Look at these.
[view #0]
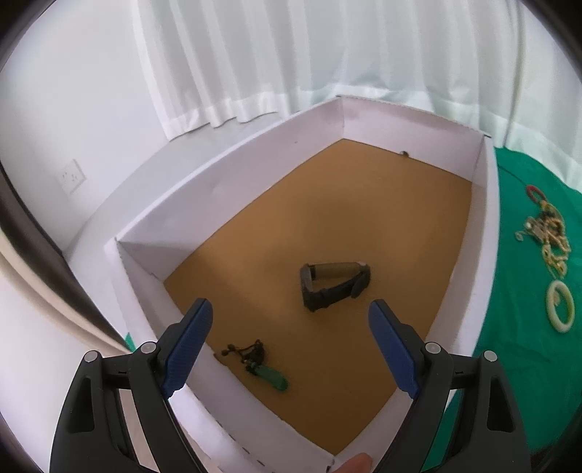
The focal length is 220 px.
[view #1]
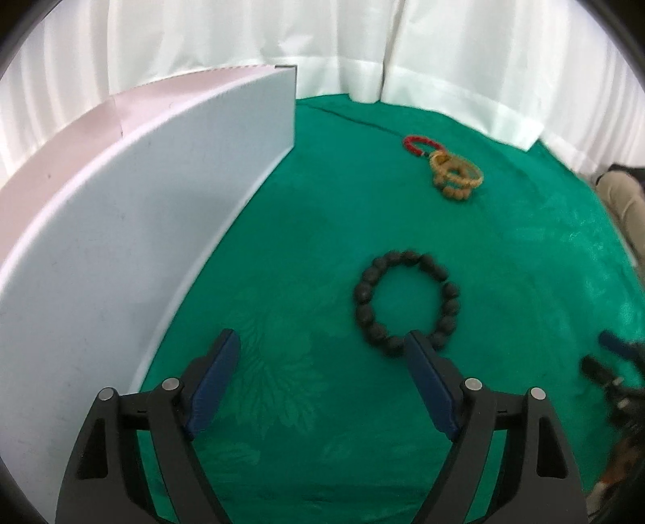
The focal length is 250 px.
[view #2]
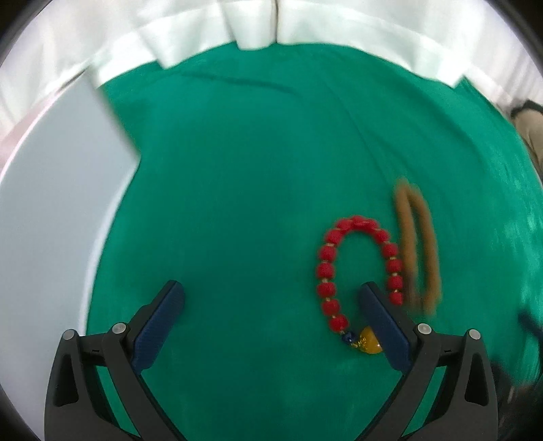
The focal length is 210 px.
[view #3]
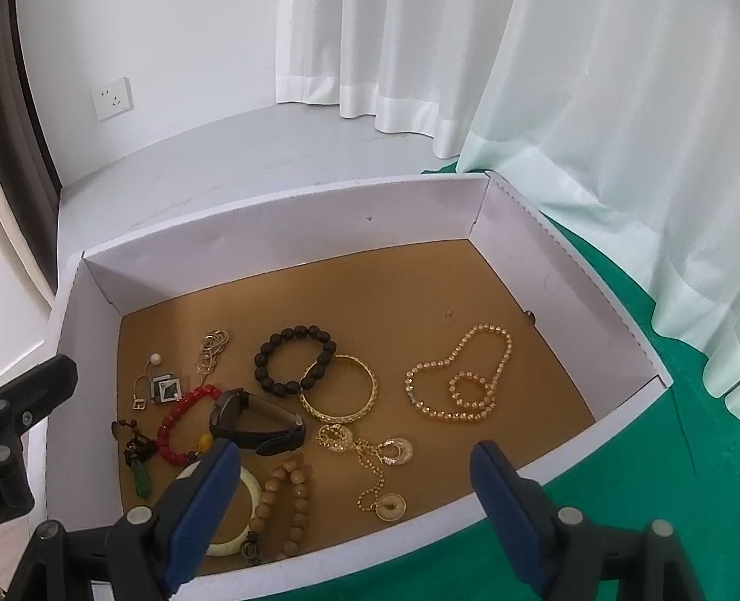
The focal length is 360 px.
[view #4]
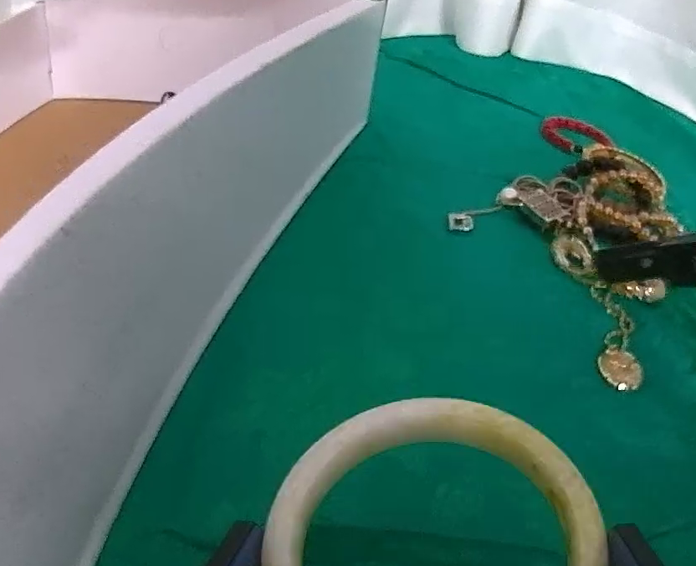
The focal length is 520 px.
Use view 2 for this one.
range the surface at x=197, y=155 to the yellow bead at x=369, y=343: 0.175 m
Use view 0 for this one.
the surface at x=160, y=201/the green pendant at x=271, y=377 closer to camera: the green pendant at x=271, y=377
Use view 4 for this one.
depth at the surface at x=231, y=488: 0.164 m
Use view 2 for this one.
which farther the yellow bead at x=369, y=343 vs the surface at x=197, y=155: the surface at x=197, y=155
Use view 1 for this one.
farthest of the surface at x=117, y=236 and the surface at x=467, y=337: the surface at x=467, y=337
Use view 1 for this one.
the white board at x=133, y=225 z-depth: 0.085 m
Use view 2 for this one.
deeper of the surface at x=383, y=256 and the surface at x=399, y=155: the surface at x=399, y=155
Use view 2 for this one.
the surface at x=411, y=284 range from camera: 0.111 m
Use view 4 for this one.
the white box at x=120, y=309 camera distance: 0.148 m
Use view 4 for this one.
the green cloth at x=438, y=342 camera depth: 0.219 m
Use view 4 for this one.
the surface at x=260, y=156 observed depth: 0.218 m
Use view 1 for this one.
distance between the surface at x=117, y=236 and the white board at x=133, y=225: 0.010 m
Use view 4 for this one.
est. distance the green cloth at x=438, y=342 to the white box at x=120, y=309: 0.132 m
